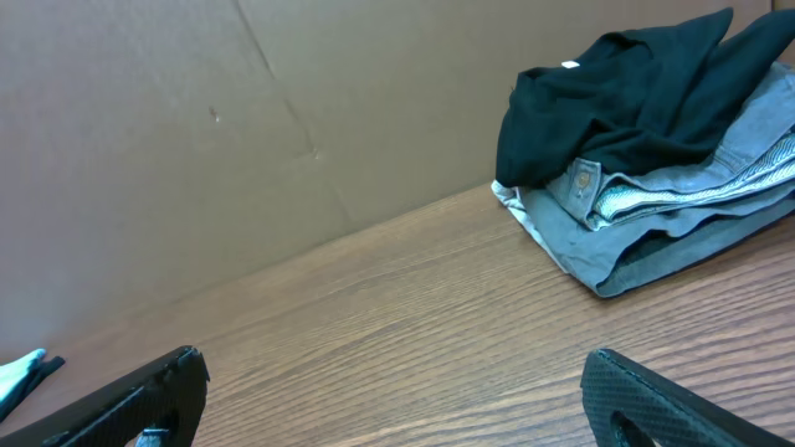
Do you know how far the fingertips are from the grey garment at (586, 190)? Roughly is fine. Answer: 31 cm
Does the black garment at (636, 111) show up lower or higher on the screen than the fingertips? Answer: higher
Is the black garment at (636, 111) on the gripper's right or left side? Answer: right
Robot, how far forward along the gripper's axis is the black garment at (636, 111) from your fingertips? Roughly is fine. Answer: 30 cm
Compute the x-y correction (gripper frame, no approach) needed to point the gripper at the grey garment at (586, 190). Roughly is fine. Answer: 17 cm to the right, 5 cm down
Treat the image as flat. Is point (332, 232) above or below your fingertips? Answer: above
